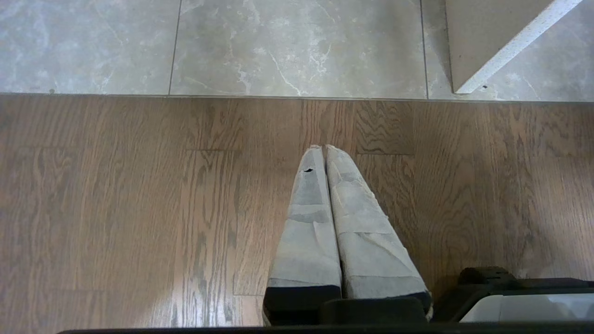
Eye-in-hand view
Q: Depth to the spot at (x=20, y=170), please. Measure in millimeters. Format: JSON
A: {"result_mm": 679}
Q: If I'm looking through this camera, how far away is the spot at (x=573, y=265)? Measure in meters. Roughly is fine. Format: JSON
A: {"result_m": 0.63}
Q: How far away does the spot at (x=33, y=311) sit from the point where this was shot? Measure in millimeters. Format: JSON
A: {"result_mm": 619}
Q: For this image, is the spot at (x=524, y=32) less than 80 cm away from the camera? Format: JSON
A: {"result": true}
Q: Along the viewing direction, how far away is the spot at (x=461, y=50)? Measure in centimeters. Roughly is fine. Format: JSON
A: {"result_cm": 67}
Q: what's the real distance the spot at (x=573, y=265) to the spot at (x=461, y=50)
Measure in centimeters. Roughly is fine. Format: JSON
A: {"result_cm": 52}
